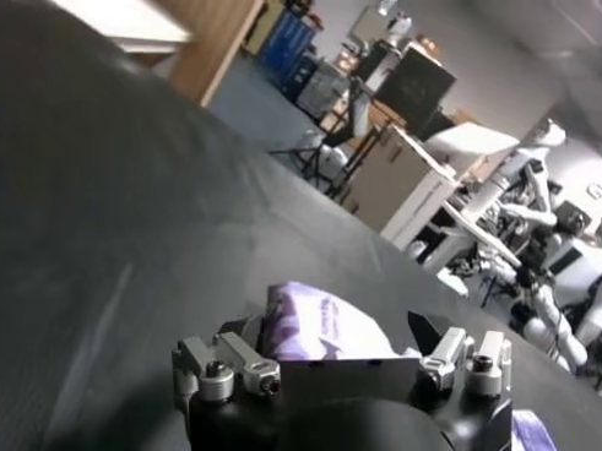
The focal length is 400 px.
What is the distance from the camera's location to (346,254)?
46.2 centimetres

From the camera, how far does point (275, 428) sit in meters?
0.144

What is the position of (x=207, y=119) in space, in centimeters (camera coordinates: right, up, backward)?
(-13.4, 15.3, -59.1)

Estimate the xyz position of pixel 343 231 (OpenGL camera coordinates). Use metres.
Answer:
(0.054, -0.007, -0.501)

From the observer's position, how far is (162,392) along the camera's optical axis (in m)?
0.262

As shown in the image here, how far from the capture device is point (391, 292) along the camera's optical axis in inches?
17.47

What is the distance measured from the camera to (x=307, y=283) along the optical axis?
0.394 meters

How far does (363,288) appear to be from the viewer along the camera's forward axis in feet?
1.395

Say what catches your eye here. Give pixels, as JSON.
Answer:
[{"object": "shirt", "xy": [323, 324]}]

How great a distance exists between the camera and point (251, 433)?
0.476 feet

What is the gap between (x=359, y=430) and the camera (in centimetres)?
13.5
